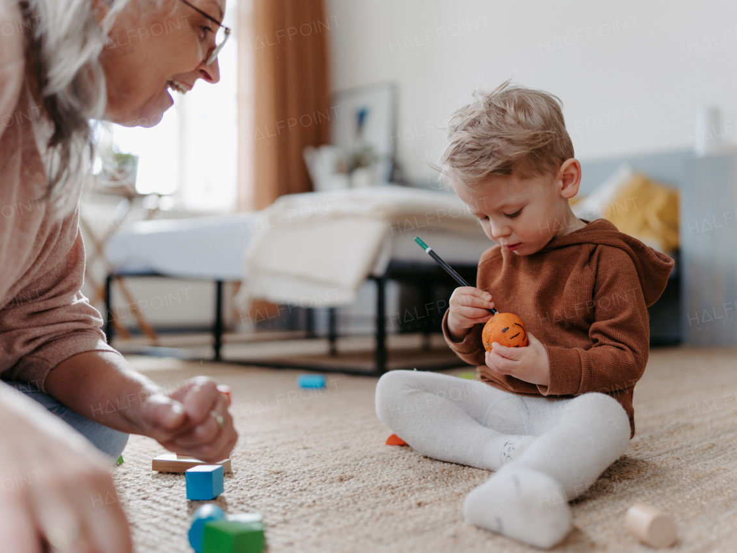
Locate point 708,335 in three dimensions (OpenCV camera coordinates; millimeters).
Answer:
(1471, 254, 2776)

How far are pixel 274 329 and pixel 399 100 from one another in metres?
1.68

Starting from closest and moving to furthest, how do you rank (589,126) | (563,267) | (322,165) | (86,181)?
(86,181), (563,267), (589,126), (322,165)

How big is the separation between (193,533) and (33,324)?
308 mm

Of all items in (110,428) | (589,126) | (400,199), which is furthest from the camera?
(589,126)

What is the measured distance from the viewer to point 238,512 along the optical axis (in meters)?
0.68

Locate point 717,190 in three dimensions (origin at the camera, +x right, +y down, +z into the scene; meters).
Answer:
(1.49, -0.37, 2.74)

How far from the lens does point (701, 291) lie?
2.77m

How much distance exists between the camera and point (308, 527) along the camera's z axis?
2.06ft

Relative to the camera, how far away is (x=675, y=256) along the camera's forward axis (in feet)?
9.30

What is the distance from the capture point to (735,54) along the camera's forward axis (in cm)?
293

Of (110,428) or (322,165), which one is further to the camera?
(322,165)

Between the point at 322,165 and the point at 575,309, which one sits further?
the point at 322,165

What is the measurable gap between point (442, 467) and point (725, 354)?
1.98 metres

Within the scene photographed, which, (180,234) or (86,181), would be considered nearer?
(86,181)

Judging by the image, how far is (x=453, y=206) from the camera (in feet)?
6.31

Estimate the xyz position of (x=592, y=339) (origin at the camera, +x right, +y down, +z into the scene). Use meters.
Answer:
(0.29, 0.08, 0.83)

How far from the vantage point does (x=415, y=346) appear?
2939 mm

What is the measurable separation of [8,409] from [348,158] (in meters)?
3.86

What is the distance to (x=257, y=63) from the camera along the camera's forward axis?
4101mm

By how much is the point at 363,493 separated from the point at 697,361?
70.7 inches

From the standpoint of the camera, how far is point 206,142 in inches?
165

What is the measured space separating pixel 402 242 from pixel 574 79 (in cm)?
212
